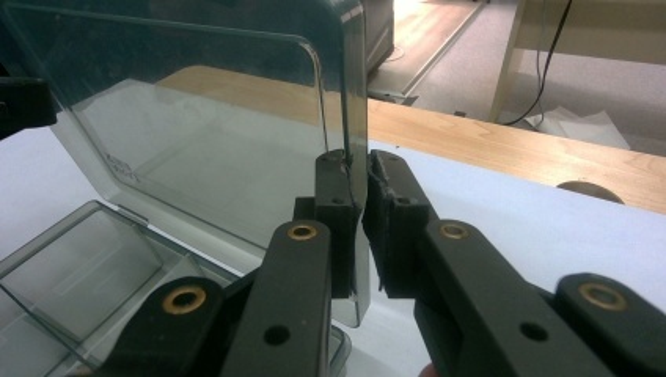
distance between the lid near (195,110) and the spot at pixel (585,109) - 1836mm
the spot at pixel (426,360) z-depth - 174mm
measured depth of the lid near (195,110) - 146mm
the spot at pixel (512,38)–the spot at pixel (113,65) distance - 1451mm
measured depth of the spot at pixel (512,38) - 1274mm
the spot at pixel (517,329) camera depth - 50mm
